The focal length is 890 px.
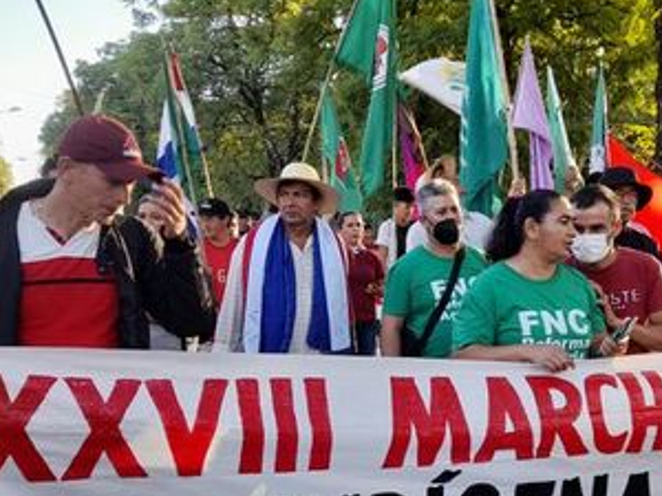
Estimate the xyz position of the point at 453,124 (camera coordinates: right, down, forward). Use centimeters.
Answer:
(238, -238, 1720)

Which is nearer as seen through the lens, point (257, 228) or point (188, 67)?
point (257, 228)

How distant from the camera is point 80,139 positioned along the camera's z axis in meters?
2.73

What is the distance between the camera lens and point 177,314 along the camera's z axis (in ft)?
10.2

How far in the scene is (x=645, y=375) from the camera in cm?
313

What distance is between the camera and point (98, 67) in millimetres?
46061

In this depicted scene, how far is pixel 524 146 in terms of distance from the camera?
16.2 metres

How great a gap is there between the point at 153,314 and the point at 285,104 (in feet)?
102

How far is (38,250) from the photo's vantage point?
282 centimetres

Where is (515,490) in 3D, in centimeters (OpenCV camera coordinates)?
(63, 83, 295)

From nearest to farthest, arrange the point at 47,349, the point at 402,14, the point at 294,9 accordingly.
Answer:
the point at 47,349, the point at 402,14, the point at 294,9

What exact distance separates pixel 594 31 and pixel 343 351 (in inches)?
531

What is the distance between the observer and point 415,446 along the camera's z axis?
2888 mm

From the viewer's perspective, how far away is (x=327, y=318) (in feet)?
13.8

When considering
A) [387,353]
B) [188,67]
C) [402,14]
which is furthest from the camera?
[188,67]

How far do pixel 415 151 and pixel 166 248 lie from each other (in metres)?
6.47

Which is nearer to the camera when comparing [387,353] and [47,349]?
[47,349]

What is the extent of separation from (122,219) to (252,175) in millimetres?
34351

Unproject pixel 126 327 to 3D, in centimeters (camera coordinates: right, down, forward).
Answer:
(-64, 26, 293)

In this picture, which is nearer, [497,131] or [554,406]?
[554,406]

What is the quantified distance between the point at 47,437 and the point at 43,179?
34.8 inches

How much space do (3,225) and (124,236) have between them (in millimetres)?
357

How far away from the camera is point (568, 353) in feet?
10.2
